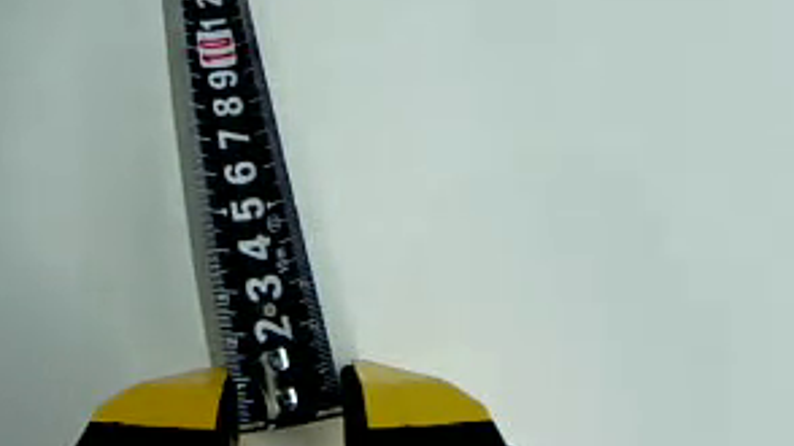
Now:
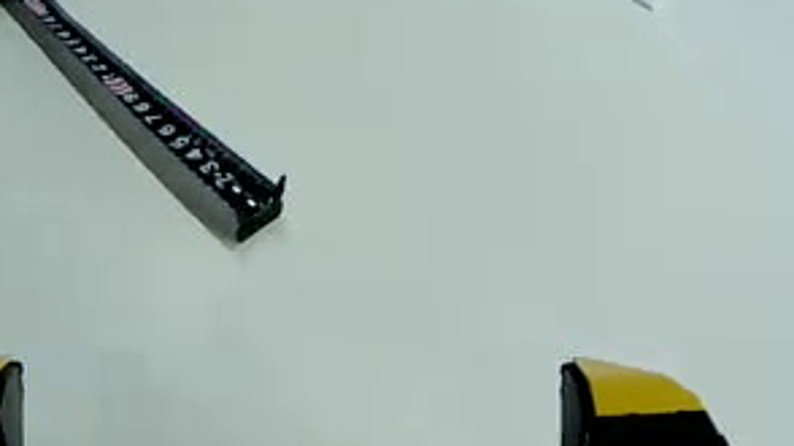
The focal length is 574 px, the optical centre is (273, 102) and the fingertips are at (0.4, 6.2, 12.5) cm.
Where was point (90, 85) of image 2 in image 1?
[175, 15]
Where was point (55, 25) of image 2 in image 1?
out of view
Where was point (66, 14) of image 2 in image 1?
out of view
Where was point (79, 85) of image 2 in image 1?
[167, 4]
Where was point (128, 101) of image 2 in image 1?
[206, 67]
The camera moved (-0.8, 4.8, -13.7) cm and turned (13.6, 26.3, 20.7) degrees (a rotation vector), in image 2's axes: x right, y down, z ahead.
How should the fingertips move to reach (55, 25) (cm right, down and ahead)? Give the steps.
Same point in image 1: out of view, so can't triangulate
Estimated depth ≈ 31.5 cm
Right of the camera ≈ -12.7 cm
Down from the camera ≈ -4.5 cm
Offset = (right, down, depth) − fingertips = (-12.7, -4.5, 31.5) − (0.4, 6.2, 12.5) = (-13.1, -10.7, 19.0) cm
Between the fingers? no
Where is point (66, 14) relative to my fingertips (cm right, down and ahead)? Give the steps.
Same point in image 1: out of view, so can't triangulate
Estimated depth ≈ 32.0 cm
Right of the camera ≈ -12.2 cm
Down from the camera ≈ -5.2 cm
Offset = (right, down, depth) − fingertips = (-12.2, -5.2, 32.0) − (0.4, 6.2, 12.5) = (-12.6, -11.4, 19.5) cm
Between the fingers? no
